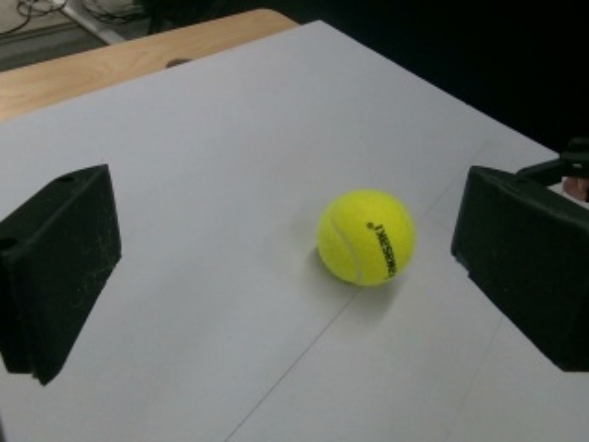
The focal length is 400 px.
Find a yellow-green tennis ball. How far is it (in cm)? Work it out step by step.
Location: (365, 225)
Opposite edges: (317, 237), (415, 237)
Apparent size = 415 − 317 = 98 px
True size ≈ 6.3 cm
Depth = focal length × true size ÷ apparent size = 400 × 6.3 ÷ 98 = 25.7 cm
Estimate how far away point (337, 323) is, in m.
0.27
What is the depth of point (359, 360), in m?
0.25
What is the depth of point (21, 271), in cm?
6.4
